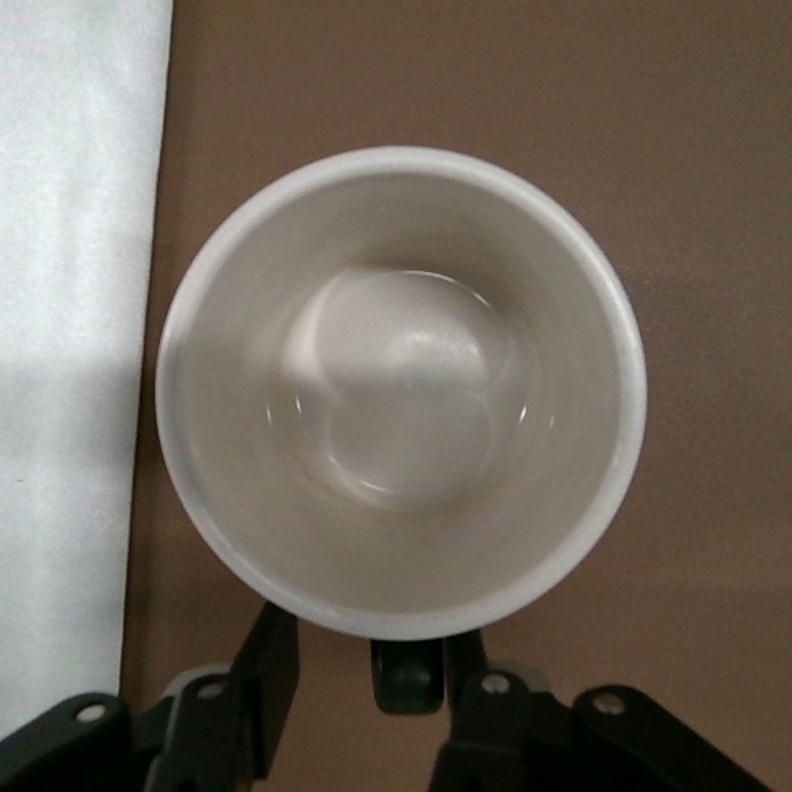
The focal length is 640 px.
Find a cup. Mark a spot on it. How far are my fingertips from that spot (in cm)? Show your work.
Where the fingertips would meet: at (369, 631), depth: about 16.4 cm
Cup: at (401, 370), depth: about 20.4 cm
Forward = object depth - fingertip depth = 20.4 - 16.4 = 4.0 cm
Right of the fingertips: about 0.8 cm
Down from the fingertips: about -6.9 cm
Distance = sqrt(forward^2 + right^2 + down^2) = sqrt(4.0^2 + 0.8^2 + (-6.9)^2) = 8.0 cm
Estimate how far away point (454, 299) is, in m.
0.20
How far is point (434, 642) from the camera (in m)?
0.16
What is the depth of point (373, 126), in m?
0.20
